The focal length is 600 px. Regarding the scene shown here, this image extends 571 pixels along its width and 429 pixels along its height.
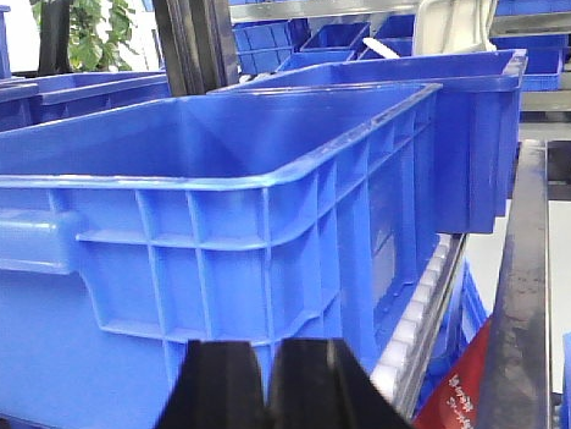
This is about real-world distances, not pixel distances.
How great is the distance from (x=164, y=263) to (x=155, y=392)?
77 millimetres

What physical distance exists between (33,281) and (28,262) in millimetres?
30

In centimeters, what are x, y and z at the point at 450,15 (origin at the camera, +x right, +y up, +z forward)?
(55.6, 67.0, 206.4)

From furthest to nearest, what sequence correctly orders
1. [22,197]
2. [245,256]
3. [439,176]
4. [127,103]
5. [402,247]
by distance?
1. [127,103]
2. [439,176]
3. [402,247]
4. [22,197]
5. [245,256]

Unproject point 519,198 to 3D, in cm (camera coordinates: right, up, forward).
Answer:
(26.3, 1.8, 69.1)

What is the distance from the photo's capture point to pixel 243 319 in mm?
275

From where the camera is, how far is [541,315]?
44.7 centimetres

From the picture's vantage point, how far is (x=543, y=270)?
0.525 m

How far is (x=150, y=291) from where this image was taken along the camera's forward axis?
28.4 cm

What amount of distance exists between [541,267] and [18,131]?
460 millimetres

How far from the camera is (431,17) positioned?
203.3 cm

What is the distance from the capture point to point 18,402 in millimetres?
355

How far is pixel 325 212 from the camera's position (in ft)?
0.993

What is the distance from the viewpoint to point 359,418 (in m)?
0.086

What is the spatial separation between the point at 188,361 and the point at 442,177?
58.1 centimetres

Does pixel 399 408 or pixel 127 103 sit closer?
pixel 399 408

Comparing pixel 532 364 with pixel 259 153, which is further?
pixel 259 153

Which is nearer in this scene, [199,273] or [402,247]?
[199,273]

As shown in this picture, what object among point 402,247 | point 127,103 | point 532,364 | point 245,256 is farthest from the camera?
point 127,103

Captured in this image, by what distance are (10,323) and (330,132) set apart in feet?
1.358

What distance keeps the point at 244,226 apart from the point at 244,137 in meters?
0.458

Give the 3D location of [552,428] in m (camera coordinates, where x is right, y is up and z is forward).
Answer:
(0.143, -0.115, 0.329)

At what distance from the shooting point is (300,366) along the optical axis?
0.337 ft
